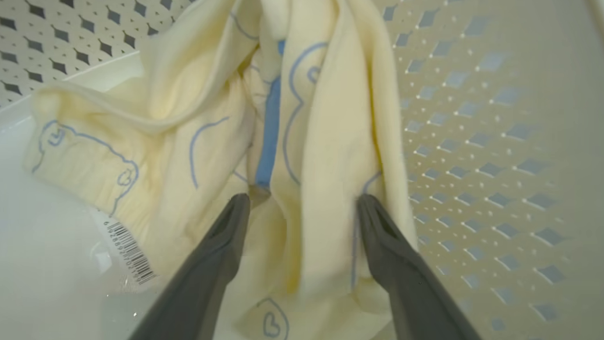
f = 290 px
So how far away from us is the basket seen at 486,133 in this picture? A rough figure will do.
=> Approx. 4 inches
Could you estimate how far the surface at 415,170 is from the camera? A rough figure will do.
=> Approx. 6 inches
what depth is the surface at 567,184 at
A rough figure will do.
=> Approx. 3 inches
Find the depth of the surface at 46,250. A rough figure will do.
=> Approx. 7 inches
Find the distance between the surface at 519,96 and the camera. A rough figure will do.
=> Approx. 4 inches
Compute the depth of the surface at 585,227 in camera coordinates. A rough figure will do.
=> Approx. 3 inches
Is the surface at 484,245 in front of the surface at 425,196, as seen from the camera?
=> Yes
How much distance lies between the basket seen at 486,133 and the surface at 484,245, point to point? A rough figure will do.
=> Approx. 2 inches
